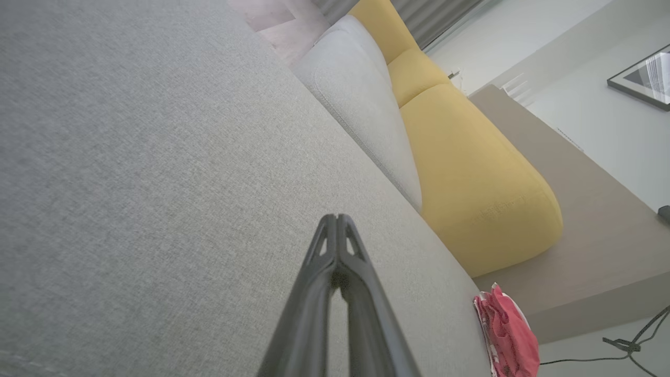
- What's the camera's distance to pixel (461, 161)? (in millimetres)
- 933 mm
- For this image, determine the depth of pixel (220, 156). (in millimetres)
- 210 mm
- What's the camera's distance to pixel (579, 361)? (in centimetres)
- 78.4 cm
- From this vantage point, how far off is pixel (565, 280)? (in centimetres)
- 75.3 cm
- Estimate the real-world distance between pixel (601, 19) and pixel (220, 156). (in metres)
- 2.365 m
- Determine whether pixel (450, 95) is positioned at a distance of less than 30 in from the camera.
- no
